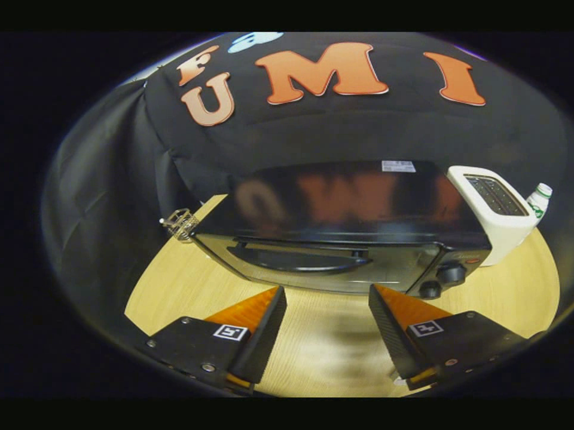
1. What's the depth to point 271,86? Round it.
17 inches from the camera.
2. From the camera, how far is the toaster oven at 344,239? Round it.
Depth: 7 inches.
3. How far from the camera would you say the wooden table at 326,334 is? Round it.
That's 10 inches.
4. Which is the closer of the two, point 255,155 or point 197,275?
Should be point 197,275.
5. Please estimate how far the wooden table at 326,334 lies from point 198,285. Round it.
Estimated: 13 inches.
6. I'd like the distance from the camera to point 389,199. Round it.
Maybe 8 inches.
